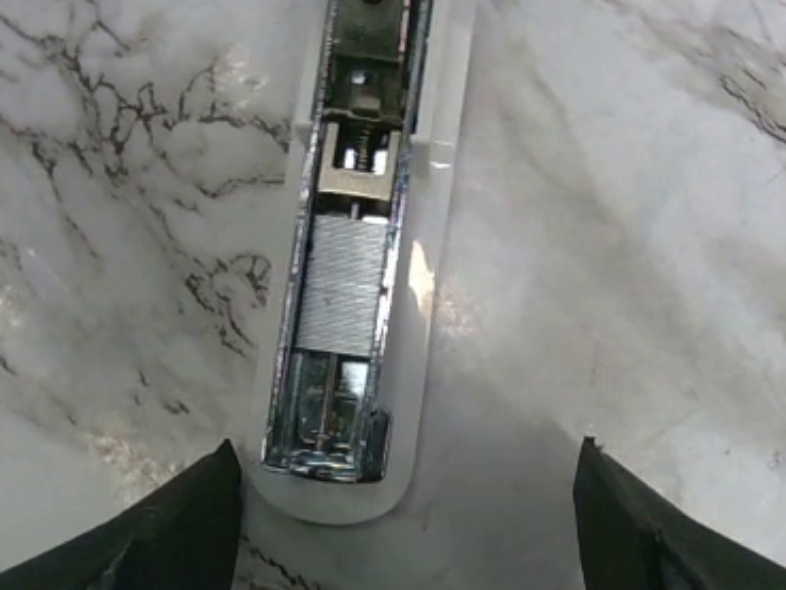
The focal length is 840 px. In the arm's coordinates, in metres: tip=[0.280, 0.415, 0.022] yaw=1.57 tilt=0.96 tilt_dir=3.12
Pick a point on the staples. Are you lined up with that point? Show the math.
Staples: at (350, 286)
Spot straight below the gripper: (406, 475)
Error right in the image ≈ -0.008 m
Error up in the image ≈ 0.031 m
Image right, in the arm's axes = (cos(yaw), sin(yaw)) = (cos(1.57), sin(1.57)) = (0.001, 1.000)
Image up, in the arm's axes = (-sin(yaw), cos(yaw)) = (-1.000, 0.001)
Move = error right × image right + error up × image up = -0.008 × (0.001, 1.000) + 0.031 × (-1.000, 0.001) = (-0.031, -0.008) m
New position = tip + move = (0.280, 0.415) + (-0.031, -0.008) = (0.249, 0.407) m
Distance to move = √((-0.031)² + (-0.008)²) = 0.032 m
Lined up (within 0.02 m)? 0.032 ≥ 0.02, so no
